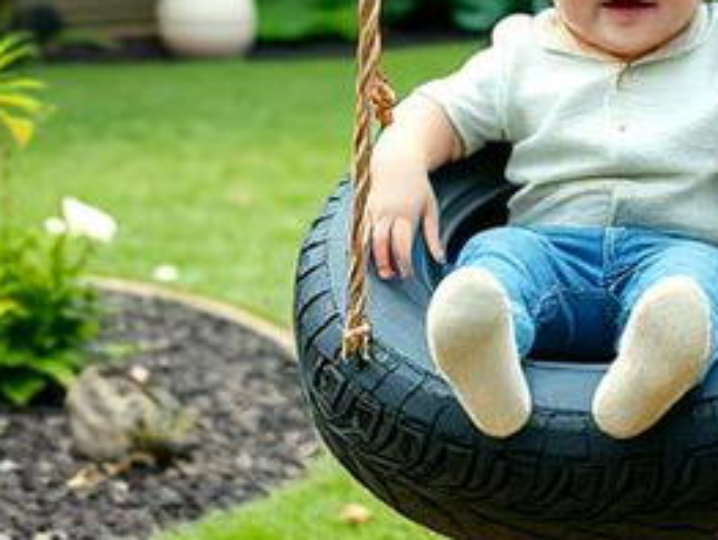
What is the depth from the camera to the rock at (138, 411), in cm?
544.9
